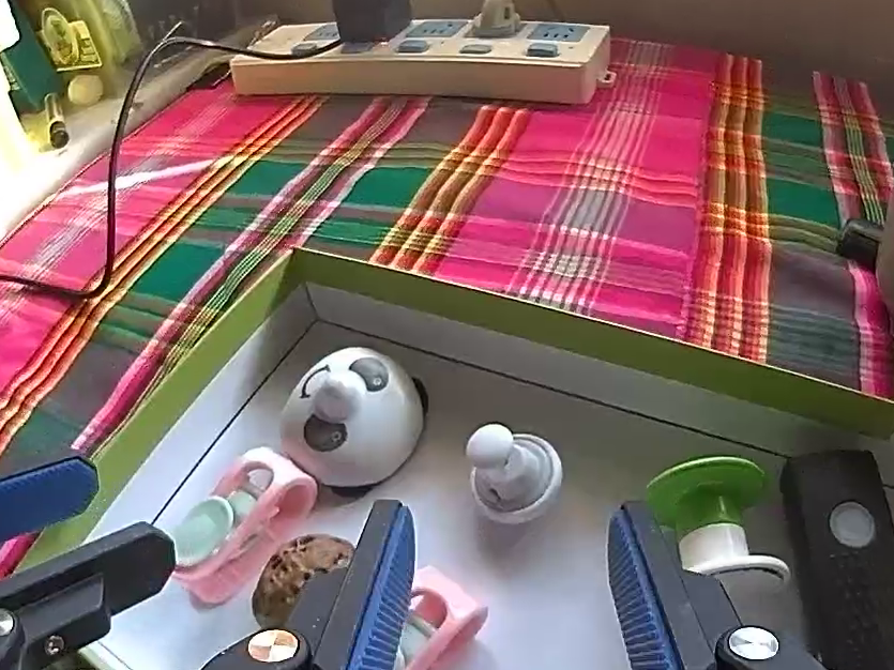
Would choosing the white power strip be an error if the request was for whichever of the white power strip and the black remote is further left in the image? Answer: no
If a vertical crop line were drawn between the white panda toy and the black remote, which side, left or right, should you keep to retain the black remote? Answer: right
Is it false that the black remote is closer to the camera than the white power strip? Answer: no
